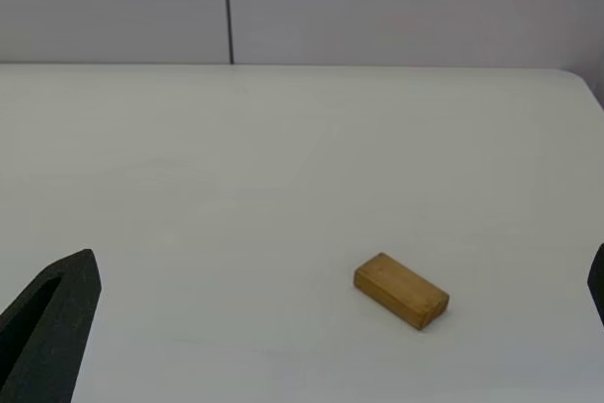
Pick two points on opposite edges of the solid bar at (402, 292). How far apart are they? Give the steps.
Actual span: about 6.1 cm
Edge pixels: (361, 264), (439, 317)
Apparent span = sqrt((439 - 361)^2 + (317 - 264)^2) = 94 px
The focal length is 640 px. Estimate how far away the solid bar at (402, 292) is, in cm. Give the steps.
Distance from the camera = focal length * actual span / apparent span = 640 * 6.1 / 94 = 41.5 cm
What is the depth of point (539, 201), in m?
0.49
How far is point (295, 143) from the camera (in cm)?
55.9
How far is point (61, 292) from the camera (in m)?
0.11
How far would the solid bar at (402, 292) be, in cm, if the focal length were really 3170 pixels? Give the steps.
Distance from the camera = focal length * actual span / apparent span = 3170 * 6.1 / 94 = 205.7 cm
